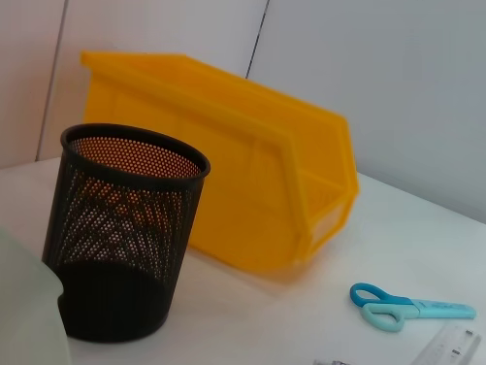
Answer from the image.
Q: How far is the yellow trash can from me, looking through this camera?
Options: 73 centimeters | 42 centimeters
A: 42 centimeters
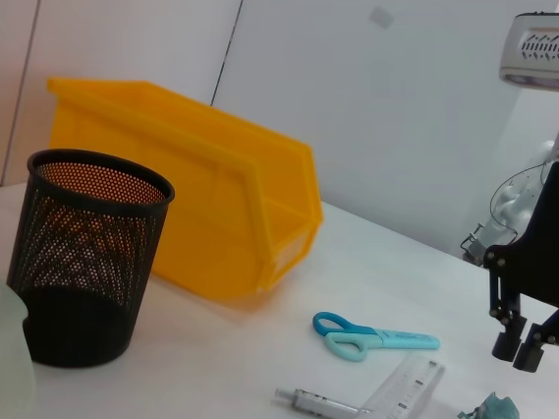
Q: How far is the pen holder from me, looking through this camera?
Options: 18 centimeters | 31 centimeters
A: 31 centimeters
